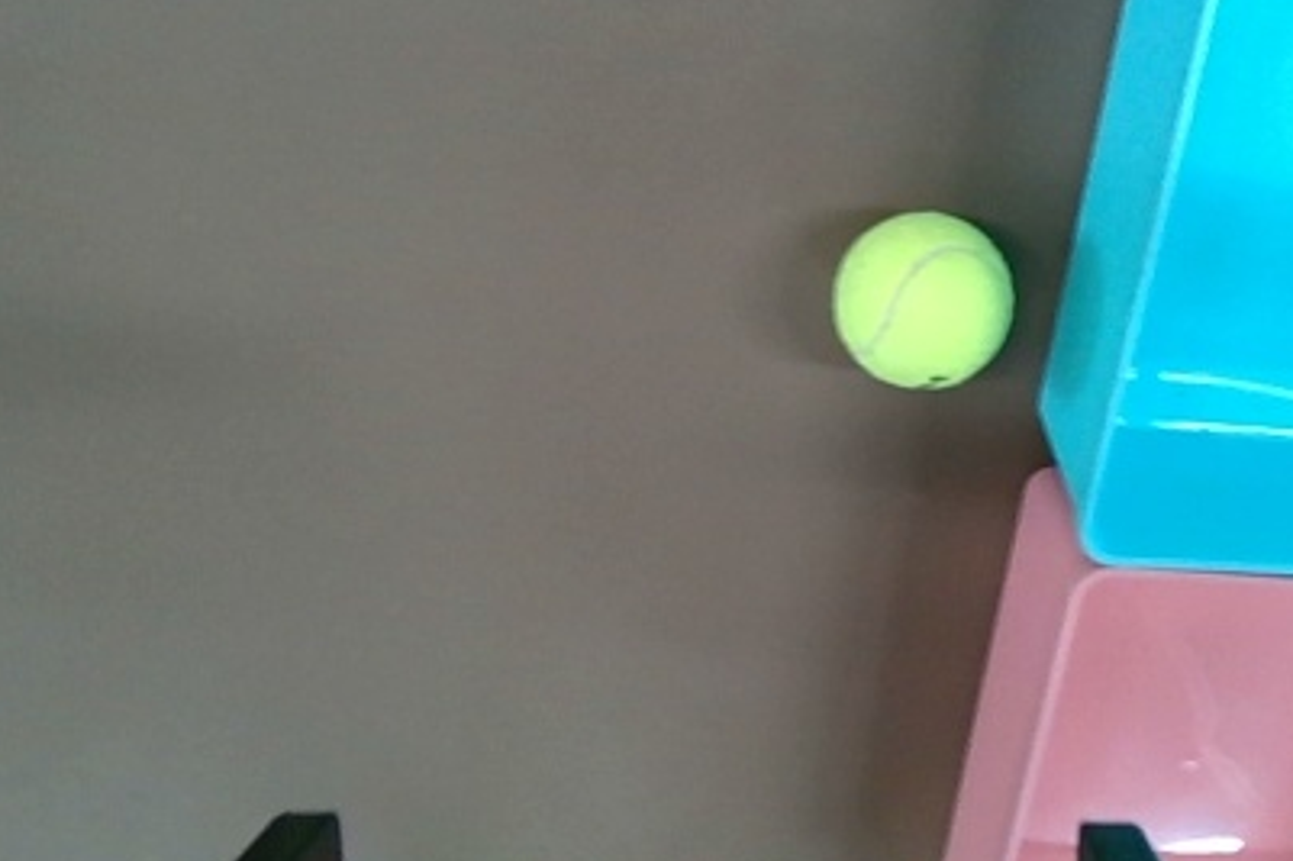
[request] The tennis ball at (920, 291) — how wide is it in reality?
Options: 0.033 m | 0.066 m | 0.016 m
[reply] 0.066 m
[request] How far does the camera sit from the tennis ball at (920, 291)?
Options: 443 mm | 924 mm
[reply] 443 mm
